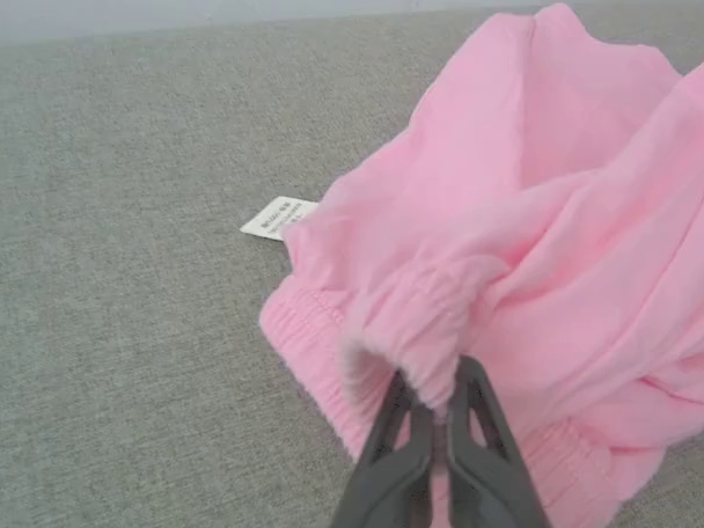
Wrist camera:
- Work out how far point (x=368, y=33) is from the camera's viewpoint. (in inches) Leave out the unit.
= 13.5
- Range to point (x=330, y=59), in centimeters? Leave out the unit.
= 31.7
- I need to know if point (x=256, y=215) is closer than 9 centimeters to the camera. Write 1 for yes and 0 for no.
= 0
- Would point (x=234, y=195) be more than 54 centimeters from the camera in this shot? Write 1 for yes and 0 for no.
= 0
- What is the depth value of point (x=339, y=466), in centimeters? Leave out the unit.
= 17.0
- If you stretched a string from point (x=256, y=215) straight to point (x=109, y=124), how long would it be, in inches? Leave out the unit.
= 3.4
